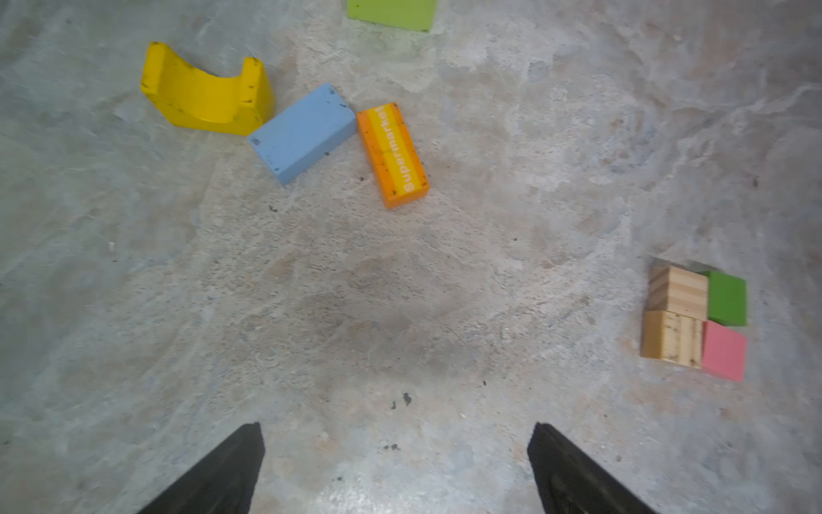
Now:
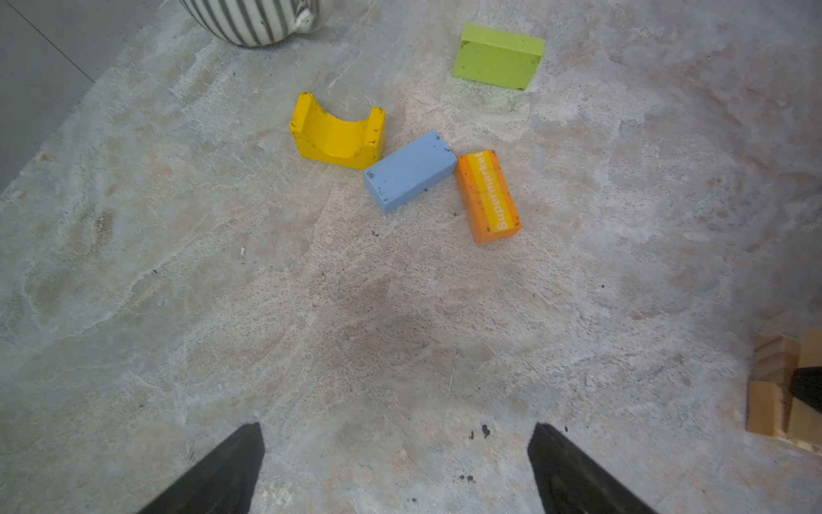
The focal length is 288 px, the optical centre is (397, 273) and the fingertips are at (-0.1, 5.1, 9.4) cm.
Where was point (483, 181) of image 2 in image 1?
[386, 139]
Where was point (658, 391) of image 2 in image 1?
[567, 333]
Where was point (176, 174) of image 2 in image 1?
[6, 159]
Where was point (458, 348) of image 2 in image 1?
[374, 321]
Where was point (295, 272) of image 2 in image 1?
[182, 263]
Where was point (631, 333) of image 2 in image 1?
[542, 282]
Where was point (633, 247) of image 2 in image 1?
[543, 196]
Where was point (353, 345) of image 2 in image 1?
[259, 334]
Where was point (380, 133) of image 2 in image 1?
[259, 90]
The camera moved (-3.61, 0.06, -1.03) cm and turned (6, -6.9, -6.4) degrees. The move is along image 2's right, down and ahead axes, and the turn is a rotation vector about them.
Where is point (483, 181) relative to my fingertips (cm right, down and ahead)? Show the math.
Match in image 1: (386, 139)
Lens distortion: small
Corrected for the turn = (386, 139) rotated by (-6, 6.9, 6.4) degrees = (433, 175)
Shift in x = 433 - 483 = -50 px
Pixels from centre = 433 - 397 = 36 px
Depth = (focal length * move right - pixels from centre * move ahead) / shift = (288 * (-3.61) - 36 * (-1.03)) / (-50) = (-1039.68 - (-37.08)) / (-50) = -1002.6 / (-50) = 20.1 cm
Right of the camera: about 6.0 cm
Down from the camera: about -6.0 cm
From the fingertips = (right, down, depth) - fingertips = (6.0, -6.0, 20.1) - (-0.1, 5.1, 9.4) = (6.1, -11.1, 10.7) cm
Would closing now pinch that exact spot? no
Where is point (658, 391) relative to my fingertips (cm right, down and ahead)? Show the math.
Match in image 1: (567, 333)
Lens distortion: small
Corrected for the turn = (567, 333) rotated by (-6, 6.9, 6.4) degrees = (614, 395)
Shift in x = 614 - 658 = -44 px
Pixels from centre = 614 - 397 = 217 px
Depth = (focal length * move right - pixels from centre * move ahead) / shift = (288 * (-3.61) - 217 * (-1.03)) / (-44) = (-1039.68 - (-223.51)) / (-44) = -816.17 / (-44) = 18.5 cm
Right of the camera: about 16.9 cm
Down from the camera: about 7.0 cm
From the fingertips = (right, down, depth) - fingertips = (16.9, 7.0, 18.5) - (-0.1, 5.1, 9.4) = (17.0, 1.9, 9.1) cm
Would closing now pinch that exact spot? no
